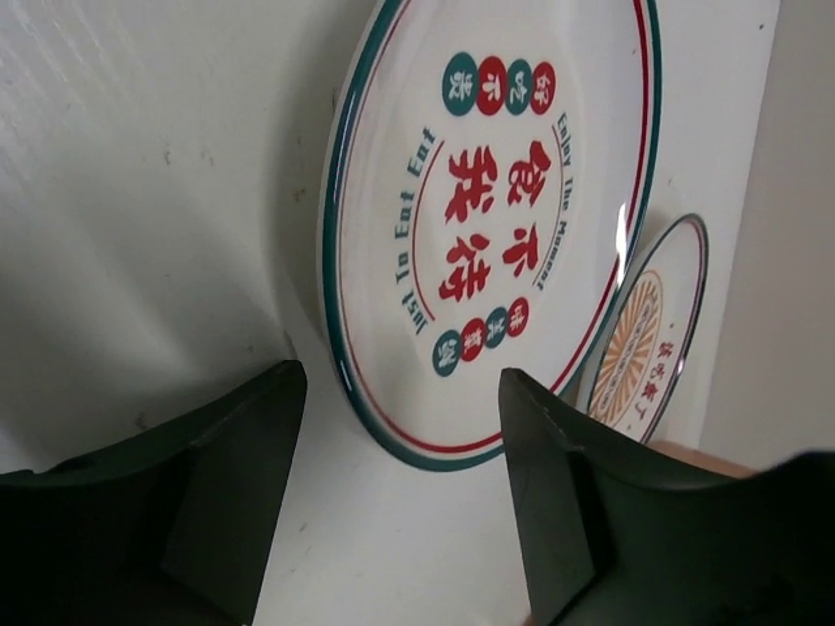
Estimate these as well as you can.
1. The sunburst plate at pixel 646,339 stays put; if you carried the teal-rimmed plate at pixel 496,222 there, would you move it right or left across the image?
right
2. Direction in the image for moving the sunburst plate at pixel 646,339 to the teal-rimmed plate at pixel 496,222? Answer up or down.
up
3. In this wrist-camera image, is the sunburst plate at pixel 646,339 closer to the camera than the teal-rimmed plate at pixel 496,222 or farther from it?
farther
